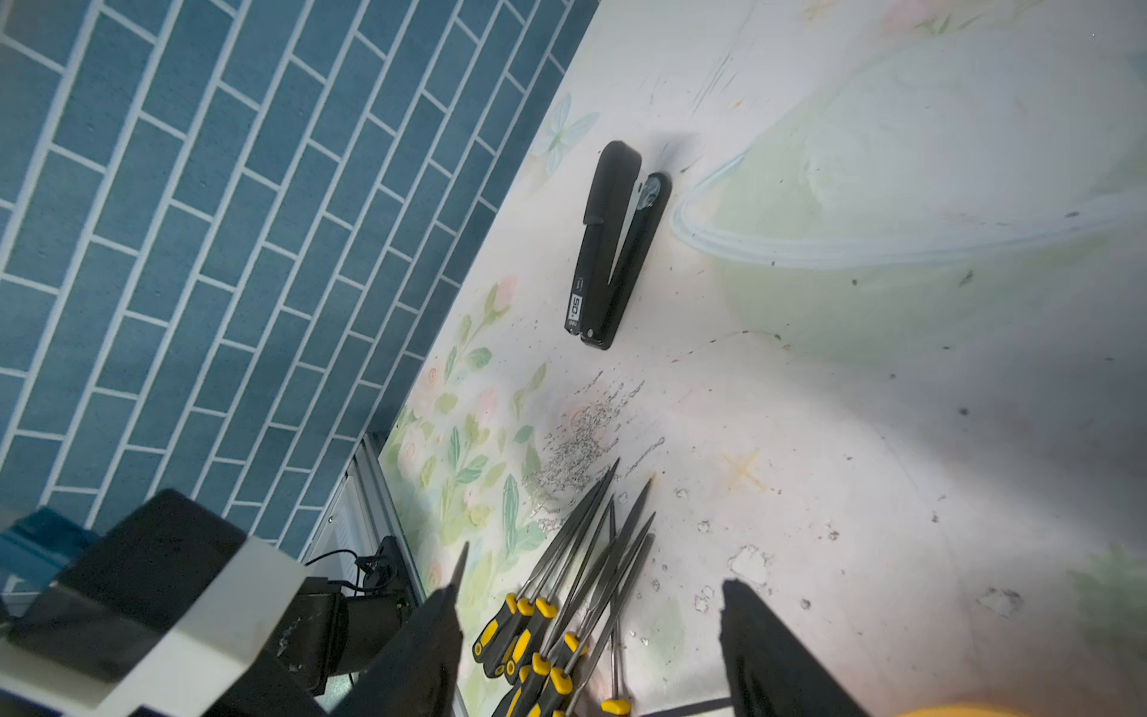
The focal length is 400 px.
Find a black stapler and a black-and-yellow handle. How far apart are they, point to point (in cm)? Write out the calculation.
Black stapler: at (603, 282), depth ≈ 33.0 cm
Black-and-yellow handle: at (508, 608), depth ≈ 32.2 cm
Offset across the image ≈ 25.6 cm
Depth offset = 33.0 − 32.2 = 0.8 cm
Total distance = √(offset across the image² + depth offset²) = √(25.6² + 0.8²) = 25.6 cm
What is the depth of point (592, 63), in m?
0.49
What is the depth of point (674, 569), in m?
0.25
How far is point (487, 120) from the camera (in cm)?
56.3
